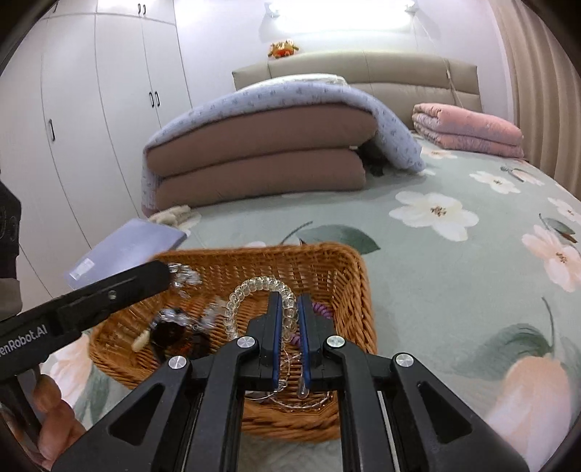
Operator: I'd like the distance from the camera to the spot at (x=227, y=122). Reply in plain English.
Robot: Roughly 0.467 m from the viewpoint.
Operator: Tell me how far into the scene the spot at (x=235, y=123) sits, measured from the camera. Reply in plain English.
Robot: I'd estimate 0.466 m.
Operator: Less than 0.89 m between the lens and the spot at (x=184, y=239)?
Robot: Yes.
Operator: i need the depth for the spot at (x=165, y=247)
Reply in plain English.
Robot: Around 0.396 m.
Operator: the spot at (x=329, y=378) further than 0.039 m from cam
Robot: Yes.
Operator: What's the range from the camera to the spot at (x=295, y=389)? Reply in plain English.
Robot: Looks like 0.158 m.
